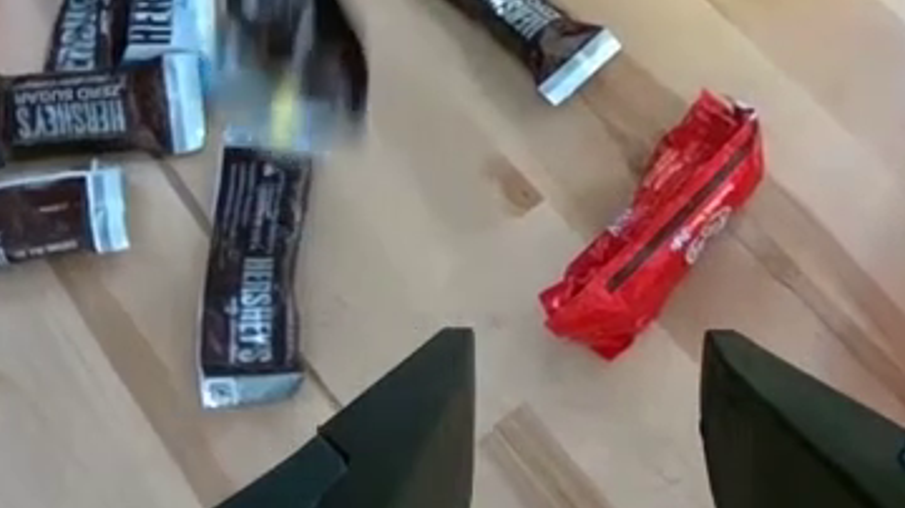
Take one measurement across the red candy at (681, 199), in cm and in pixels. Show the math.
Real size ~ 8.3 cm
Endpoints: (572, 341), (752, 108)
Apparent size = sqrt((752 - 572)**2 + (341 - 108)**2) = 294 px
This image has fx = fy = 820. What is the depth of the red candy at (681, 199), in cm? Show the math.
Depth = focal length * real size / apparent size = 820 * 8.3 / 294 = 23.1 cm
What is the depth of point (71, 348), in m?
0.24
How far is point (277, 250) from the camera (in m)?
0.24
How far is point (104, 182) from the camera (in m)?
0.25
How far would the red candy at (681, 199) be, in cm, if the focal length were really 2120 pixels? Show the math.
Depth = focal length * real size / apparent size = 2120 * 8.3 / 294 = 59.9 cm
